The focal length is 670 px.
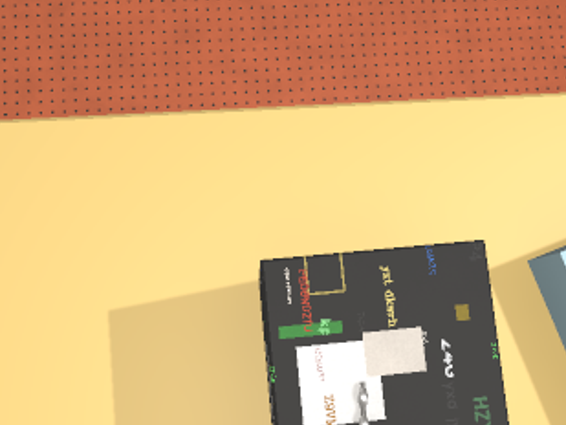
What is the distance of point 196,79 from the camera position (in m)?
1.261

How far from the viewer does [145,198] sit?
0.283m

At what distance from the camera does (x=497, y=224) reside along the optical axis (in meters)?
0.287

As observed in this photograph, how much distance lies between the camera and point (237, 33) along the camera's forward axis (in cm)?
127.9

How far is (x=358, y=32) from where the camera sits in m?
1.290

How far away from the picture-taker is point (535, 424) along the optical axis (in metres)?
0.274

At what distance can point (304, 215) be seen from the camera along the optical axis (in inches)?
11.20

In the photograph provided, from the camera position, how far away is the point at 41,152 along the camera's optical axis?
0.933 feet

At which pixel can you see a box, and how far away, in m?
[413, 389], 0.192 m

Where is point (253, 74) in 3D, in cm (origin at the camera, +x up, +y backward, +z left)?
(25.7, -126.7, 5.4)
